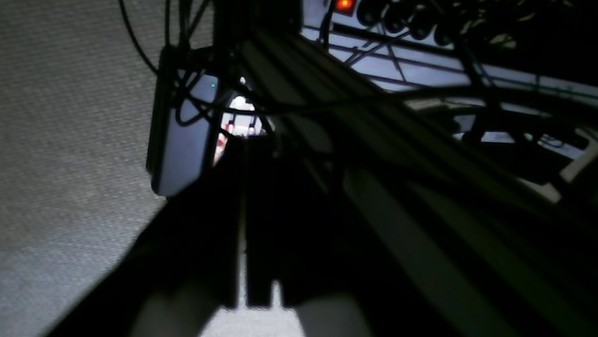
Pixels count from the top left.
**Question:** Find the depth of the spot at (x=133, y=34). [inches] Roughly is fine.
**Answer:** 22 inches

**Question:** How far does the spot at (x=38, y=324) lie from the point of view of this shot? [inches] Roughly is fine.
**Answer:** 28 inches

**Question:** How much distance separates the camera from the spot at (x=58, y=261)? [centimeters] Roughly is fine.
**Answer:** 67 centimeters

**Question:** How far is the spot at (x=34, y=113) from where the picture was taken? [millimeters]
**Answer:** 555 millimeters

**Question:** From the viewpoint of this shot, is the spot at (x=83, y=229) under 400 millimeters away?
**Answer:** no

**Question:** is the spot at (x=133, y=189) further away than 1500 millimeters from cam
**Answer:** no

